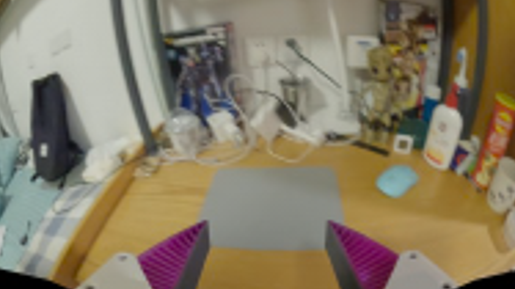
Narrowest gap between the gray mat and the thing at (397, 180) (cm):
7.7
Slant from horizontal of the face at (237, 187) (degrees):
1
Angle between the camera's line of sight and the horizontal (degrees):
32
